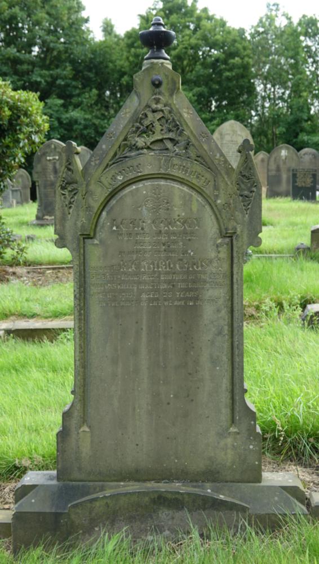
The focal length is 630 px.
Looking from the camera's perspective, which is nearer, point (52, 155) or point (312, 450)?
point (312, 450)

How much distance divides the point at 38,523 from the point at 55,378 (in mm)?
1957

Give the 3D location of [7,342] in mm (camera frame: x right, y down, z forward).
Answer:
(-1609, 634, 6680)

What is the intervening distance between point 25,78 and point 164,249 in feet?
112

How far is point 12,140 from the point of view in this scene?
10.1 metres

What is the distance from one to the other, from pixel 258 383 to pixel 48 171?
14.7 m

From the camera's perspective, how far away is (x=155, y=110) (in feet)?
10.9

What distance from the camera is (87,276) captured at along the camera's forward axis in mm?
3447

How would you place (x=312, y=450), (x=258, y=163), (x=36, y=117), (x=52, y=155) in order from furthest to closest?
(x=258, y=163)
(x=52, y=155)
(x=36, y=117)
(x=312, y=450)

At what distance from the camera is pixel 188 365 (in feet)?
11.3

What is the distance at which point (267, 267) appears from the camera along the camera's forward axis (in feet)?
29.0

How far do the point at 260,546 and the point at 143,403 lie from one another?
93 centimetres

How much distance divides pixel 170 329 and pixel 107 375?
43cm

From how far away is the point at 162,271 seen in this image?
3.44 meters

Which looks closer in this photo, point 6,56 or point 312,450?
point 312,450

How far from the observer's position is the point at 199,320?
11.3 ft

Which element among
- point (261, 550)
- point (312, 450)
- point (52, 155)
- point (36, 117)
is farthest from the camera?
point (52, 155)

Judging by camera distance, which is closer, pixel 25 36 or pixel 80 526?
pixel 80 526

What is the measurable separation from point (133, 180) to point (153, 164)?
136mm

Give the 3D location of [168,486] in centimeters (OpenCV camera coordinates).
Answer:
(5, 110, 341)

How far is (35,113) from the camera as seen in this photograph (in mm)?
10414

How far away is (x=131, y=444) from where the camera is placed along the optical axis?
3.49m

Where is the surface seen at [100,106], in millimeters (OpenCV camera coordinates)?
(-3496, -10388, 37562)
